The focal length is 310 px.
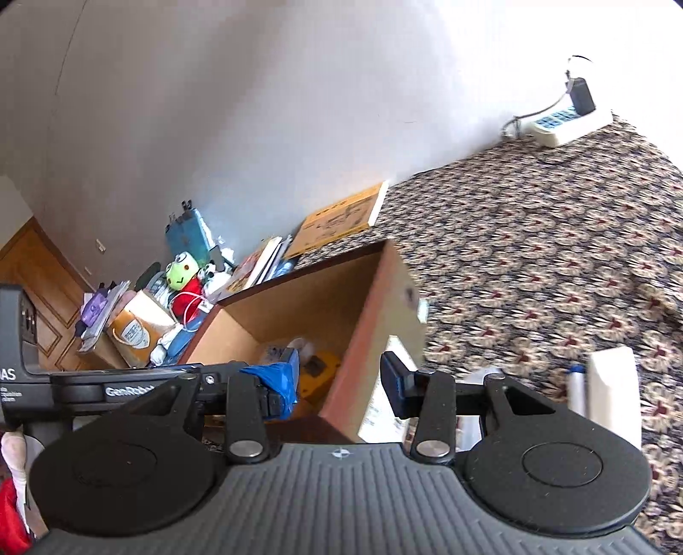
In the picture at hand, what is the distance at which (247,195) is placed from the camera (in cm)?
89.5

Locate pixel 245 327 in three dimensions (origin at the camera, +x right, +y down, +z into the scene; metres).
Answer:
(-0.163, 0.082, 0.512)

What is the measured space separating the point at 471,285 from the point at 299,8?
2.121ft

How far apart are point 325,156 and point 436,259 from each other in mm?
444

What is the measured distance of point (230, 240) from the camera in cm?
104.1

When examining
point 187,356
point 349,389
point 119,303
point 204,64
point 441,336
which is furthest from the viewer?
point 119,303

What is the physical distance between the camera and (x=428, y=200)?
58.1 cm

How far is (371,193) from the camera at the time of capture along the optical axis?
732 mm

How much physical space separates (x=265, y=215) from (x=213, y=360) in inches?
22.39

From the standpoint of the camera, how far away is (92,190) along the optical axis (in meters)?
1.12

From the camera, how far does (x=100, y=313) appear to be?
1048 millimetres

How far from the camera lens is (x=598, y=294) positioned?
0.23 meters

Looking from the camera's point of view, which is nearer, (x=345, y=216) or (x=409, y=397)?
(x=409, y=397)

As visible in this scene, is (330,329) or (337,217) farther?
(337,217)

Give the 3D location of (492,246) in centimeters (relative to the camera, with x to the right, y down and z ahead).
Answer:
(19.4, -4.1, 38.2)

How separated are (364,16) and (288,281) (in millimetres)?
546

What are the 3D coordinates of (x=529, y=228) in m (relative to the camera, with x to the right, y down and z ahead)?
(0.240, -0.065, 0.359)

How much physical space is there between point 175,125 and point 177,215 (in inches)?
14.20

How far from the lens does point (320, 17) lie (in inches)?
19.66

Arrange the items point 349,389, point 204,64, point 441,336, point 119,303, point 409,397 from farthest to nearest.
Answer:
point 119,303 > point 204,64 > point 441,336 > point 349,389 > point 409,397

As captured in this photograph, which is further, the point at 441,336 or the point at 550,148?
the point at 550,148

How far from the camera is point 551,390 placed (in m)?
0.21

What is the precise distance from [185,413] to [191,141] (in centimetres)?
96.3
